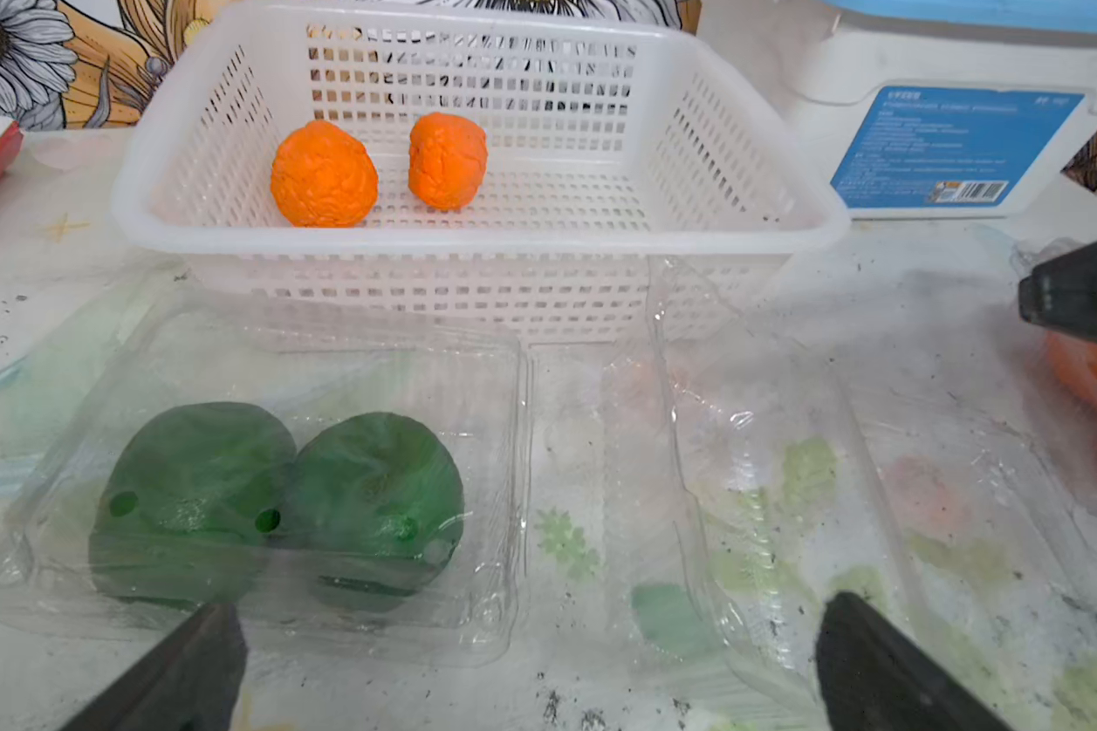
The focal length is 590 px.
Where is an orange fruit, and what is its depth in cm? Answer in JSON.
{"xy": [321, 166], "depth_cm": 36.2}
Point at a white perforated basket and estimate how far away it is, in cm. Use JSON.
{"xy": [641, 158], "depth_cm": 49.6}
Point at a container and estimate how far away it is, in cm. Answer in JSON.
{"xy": [943, 45], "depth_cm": 38.6}
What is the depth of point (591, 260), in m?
0.274
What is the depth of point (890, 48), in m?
0.380
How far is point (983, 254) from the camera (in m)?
0.477
